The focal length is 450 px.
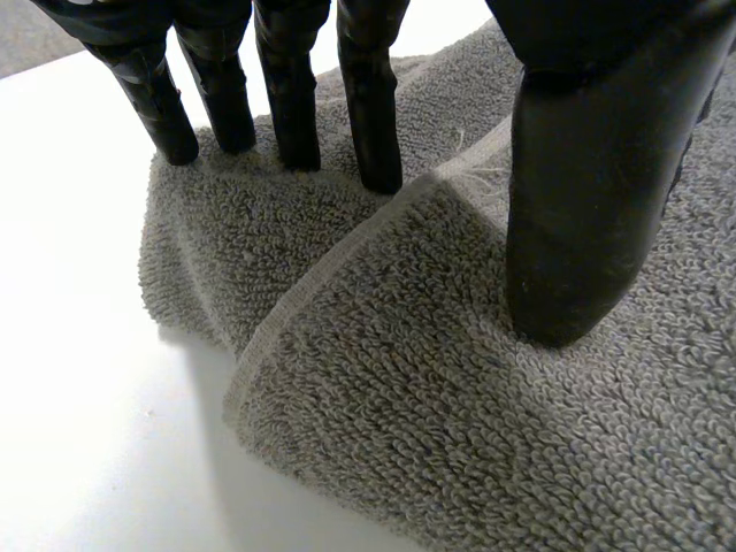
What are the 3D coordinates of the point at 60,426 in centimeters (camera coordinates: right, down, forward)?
(-16.9, 8.0, 24.4)

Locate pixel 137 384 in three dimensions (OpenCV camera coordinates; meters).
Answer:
(-0.133, 0.060, 0.257)

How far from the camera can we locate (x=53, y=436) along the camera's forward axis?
241 millimetres

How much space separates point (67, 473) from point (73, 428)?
0.024 m

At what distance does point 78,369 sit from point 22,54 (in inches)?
22.27

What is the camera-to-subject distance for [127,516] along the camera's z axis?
217mm

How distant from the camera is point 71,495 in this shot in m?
0.224

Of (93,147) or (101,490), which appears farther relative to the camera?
(93,147)

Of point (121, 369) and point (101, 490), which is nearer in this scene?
point (101, 490)

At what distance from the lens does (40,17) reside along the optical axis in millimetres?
583

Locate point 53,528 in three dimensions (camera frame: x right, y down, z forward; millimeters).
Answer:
(-151, 119, 215)

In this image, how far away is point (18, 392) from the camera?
257 millimetres

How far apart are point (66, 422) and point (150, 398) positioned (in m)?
0.045

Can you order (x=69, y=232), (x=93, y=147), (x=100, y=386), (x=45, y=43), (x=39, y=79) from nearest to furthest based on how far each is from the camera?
1. (x=100, y=386)
2. (x=69, y=232)
3. (x=93, y=147)
4. (x=39, y=79)
5. (x=45, y=43)

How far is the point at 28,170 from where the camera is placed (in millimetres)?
374

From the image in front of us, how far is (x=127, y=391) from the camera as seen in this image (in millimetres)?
255

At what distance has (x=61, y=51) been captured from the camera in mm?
611

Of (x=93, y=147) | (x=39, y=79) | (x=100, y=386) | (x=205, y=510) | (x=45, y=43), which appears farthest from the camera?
(x=45, y=43)

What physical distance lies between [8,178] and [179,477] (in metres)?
0.307

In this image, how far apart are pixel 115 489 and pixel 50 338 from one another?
0.364 ft

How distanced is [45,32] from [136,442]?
2.050ft

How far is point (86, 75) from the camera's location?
479 mm

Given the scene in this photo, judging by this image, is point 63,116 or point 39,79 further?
point 39,79
